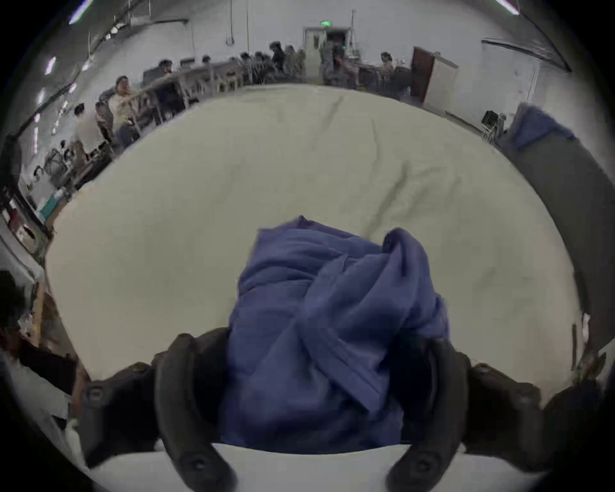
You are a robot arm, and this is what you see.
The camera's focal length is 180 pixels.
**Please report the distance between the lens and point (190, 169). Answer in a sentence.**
Point (190, 169) appears at a camera distance of 23.9 centimeters.

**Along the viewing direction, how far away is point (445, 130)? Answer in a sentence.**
The range from the camera to point (445, 130) is 47.4 centimeters.

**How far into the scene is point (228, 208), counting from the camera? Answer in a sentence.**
Seen from the camera, point (228, 208) lies at a depth of 18.8 centimeters.

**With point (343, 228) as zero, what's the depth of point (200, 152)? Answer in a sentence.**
Measured from the camera, point (200, 152) sits behind point (343, 228) by 9.3 centimeters.

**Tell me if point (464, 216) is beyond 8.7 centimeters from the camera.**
Yes.

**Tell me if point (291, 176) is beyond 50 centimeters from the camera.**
No.

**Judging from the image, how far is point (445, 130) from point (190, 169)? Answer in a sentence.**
Point (190, 169) lies at a distance from point (445, 130) of about 82.0 centimeters.

